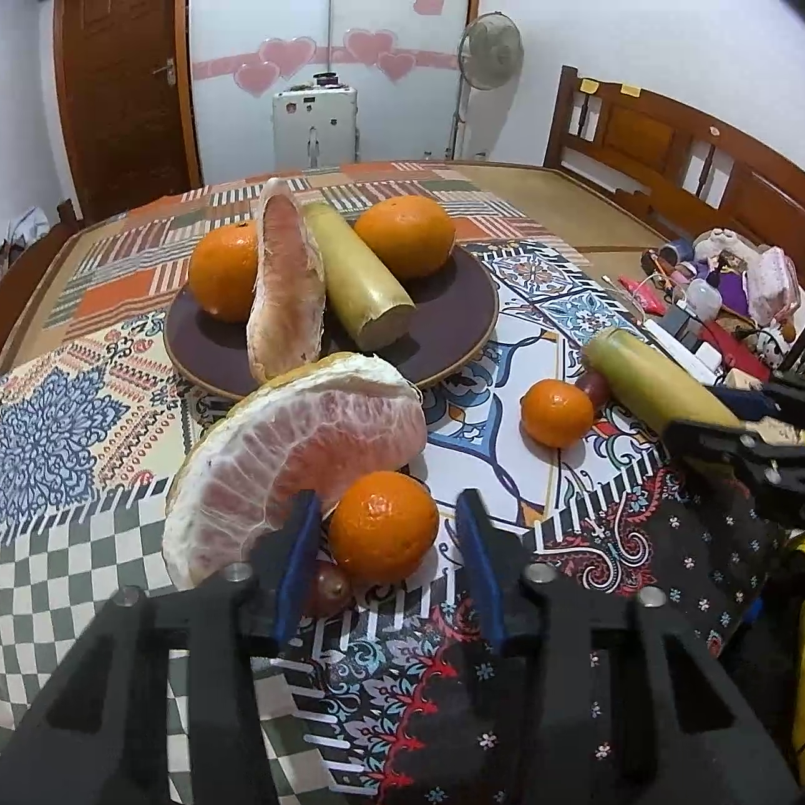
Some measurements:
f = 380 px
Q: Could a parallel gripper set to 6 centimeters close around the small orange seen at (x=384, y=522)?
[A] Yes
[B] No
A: A
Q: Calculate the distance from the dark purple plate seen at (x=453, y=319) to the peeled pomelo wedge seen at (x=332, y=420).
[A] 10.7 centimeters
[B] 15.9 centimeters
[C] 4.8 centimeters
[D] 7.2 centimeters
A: A
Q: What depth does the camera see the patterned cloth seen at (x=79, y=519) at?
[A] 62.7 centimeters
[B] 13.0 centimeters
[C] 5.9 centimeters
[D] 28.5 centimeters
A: B
